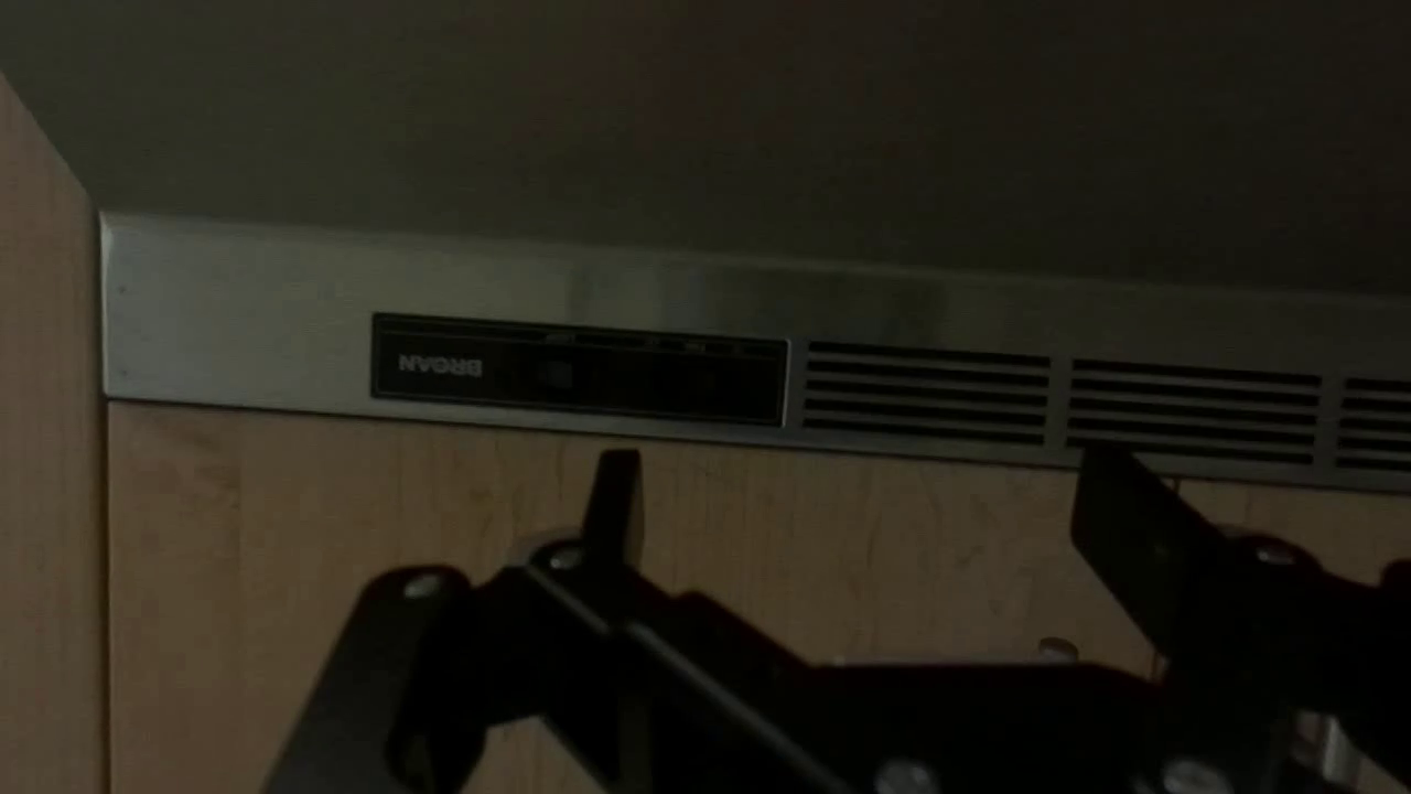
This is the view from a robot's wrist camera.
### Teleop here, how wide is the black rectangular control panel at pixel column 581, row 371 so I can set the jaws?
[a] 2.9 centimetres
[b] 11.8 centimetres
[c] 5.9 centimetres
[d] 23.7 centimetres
a

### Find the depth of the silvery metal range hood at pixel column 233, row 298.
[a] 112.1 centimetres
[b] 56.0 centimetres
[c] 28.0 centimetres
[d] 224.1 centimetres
c

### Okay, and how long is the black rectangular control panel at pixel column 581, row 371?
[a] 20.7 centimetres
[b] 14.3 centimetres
b

